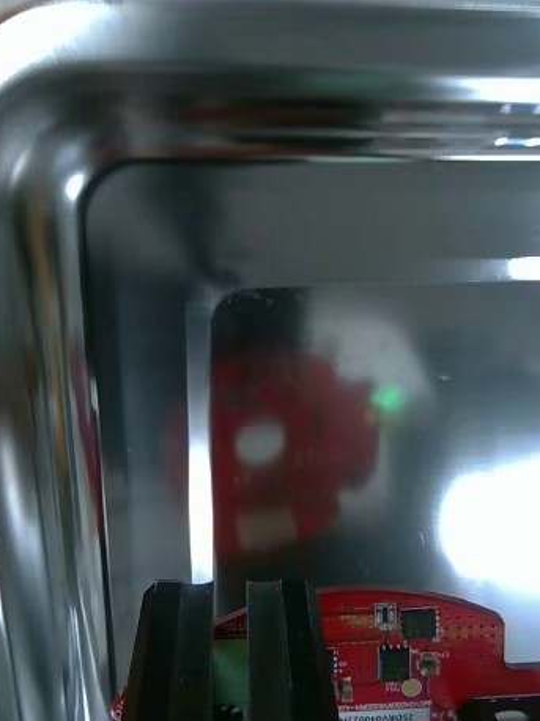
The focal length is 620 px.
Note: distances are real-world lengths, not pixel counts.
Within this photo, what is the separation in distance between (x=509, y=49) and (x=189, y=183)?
0.07 m

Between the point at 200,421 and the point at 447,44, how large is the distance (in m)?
0.10

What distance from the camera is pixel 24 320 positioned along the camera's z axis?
0.13 meters

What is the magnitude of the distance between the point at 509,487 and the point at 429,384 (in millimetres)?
42

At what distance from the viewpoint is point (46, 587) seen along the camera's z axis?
15.4 centimetres

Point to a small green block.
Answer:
[229, 720]

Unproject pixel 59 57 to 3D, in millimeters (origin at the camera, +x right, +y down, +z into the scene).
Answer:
(-35, -50, 96)

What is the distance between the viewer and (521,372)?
165 mm

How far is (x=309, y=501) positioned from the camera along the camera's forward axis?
0.17m

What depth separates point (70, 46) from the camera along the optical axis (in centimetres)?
9.5

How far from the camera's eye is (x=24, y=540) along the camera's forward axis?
0.473ft

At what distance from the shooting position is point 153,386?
0.497 feet

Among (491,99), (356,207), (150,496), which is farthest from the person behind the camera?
(150,496)

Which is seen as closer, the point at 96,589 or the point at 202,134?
the point at 202,134

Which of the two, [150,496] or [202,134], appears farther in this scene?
[150,496]

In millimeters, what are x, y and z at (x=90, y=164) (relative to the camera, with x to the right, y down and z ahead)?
(-39, -42, 129)

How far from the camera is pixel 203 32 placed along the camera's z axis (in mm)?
97

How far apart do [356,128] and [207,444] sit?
0.277 feet
